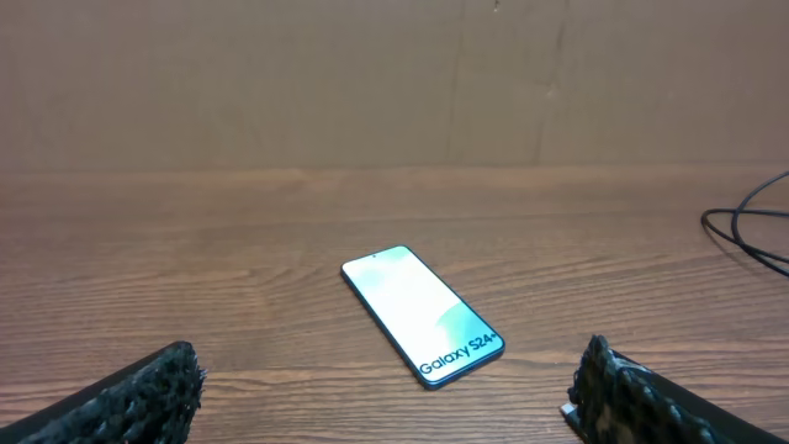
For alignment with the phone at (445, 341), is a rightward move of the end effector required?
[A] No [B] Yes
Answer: [B] Yes
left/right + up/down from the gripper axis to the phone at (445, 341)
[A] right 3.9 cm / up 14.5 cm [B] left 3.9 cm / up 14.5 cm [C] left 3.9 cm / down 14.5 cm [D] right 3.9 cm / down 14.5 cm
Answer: [D] right 3.9 cm / down 14.5 cm
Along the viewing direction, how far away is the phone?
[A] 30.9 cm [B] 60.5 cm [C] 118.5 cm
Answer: [A] 30.9 cm
